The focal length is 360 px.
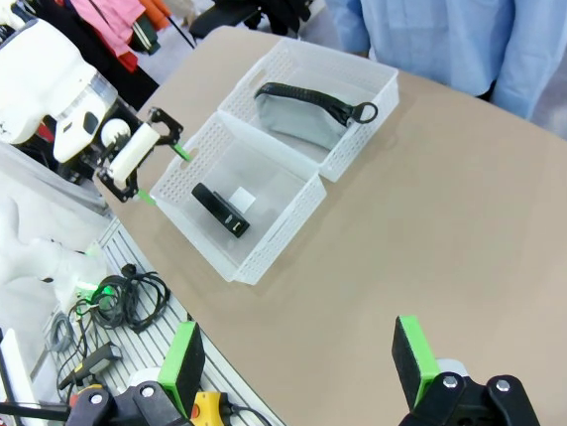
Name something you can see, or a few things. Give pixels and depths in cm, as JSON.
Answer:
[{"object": "small black stapler", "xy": [220, 209], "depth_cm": 61.5}, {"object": "grey pouch", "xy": [294, 115], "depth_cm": 61.7}]

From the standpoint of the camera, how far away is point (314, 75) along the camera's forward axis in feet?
2.33

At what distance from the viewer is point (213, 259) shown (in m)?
0.55

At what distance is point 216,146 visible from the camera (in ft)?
2.36

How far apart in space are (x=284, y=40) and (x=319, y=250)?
44.6cm

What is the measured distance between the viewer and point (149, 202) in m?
0.78

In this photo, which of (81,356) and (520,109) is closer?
(520,109)

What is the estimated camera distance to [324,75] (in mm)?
694

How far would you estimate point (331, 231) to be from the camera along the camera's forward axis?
0.56 metres

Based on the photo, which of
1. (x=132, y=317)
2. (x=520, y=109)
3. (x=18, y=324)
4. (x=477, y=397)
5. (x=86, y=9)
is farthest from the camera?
(x=86, y=9)

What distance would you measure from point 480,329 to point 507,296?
5.6 cm

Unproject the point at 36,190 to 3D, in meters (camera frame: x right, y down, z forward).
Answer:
(-1.320, -0.132, 1.606)

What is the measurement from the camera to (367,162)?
1.895 ft

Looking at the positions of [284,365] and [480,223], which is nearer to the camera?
[480,223]

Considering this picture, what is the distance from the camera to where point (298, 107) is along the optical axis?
1.955 ft

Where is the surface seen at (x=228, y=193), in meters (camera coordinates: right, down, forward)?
(-0.105, -0.038, 0.680)

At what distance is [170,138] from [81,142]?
0.524 feet

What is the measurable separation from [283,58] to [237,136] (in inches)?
7.66
